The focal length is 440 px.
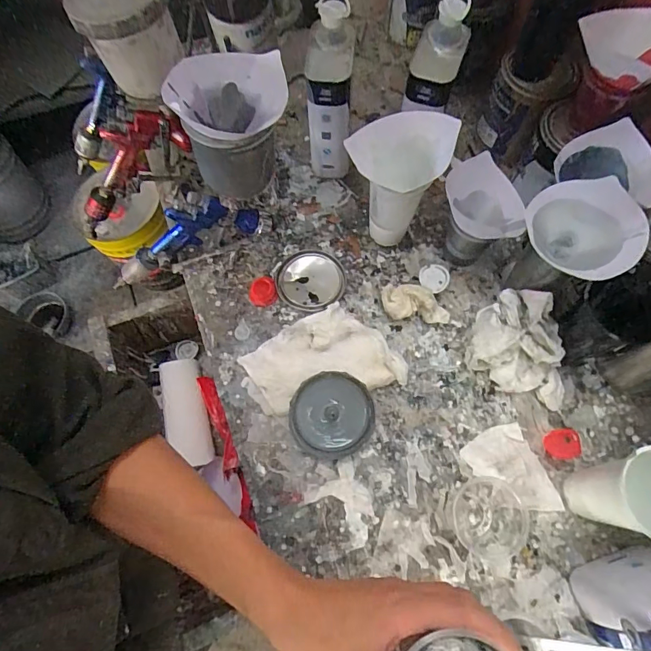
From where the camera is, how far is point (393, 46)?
0.876 m

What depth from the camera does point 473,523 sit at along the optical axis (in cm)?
51.7

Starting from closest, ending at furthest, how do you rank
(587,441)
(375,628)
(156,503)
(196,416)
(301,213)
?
(375,628)
(156,503)
(587,441)
(301,213)
(196,416)

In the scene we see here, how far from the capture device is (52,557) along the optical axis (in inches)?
10.60

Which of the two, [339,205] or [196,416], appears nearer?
[339,205]

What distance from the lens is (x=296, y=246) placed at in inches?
26.08

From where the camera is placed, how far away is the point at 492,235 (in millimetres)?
569

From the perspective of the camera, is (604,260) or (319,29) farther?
(319,29)

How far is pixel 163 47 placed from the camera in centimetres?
47.9

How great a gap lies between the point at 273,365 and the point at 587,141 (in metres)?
0.480

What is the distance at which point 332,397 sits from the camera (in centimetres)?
54.0

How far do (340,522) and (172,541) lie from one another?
0.262m

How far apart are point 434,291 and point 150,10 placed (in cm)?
46.6

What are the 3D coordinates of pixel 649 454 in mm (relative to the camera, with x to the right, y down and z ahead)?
(307, 122, 415)

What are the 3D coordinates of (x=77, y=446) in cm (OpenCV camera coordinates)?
(-17.0, 8.3, 30.0)

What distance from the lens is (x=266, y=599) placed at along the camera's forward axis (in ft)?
0.924

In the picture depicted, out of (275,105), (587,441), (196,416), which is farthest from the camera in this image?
(196,416)

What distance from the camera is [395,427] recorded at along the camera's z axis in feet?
1.834

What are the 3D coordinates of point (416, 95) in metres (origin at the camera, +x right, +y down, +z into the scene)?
(0.118, -0.299, 0.568)

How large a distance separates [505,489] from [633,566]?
13.5cm

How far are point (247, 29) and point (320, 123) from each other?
0.595ft

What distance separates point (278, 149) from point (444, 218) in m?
0.311

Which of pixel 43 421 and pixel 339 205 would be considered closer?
pixel 43 421
